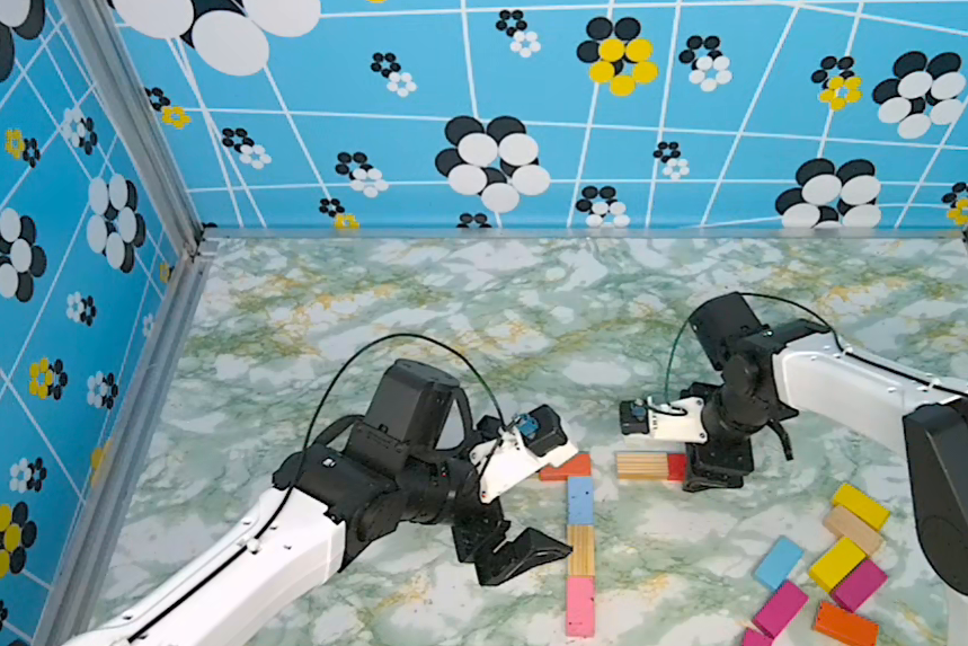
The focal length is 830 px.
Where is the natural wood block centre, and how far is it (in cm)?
(632, 466), 97.6 cm
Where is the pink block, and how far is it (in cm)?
(579, 593), 88.5 cm
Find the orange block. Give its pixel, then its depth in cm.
(828, 618), 87.9 cm
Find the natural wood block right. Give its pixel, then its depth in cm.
(841, 523), 93.3 cm
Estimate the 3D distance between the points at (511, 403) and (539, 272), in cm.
21.9
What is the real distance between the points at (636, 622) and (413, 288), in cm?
53.9
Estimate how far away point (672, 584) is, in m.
0.90
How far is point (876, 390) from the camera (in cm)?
62.2
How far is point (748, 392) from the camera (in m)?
0.78
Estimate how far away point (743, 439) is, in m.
0.87
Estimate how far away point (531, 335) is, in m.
1.12
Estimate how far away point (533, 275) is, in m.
1.18
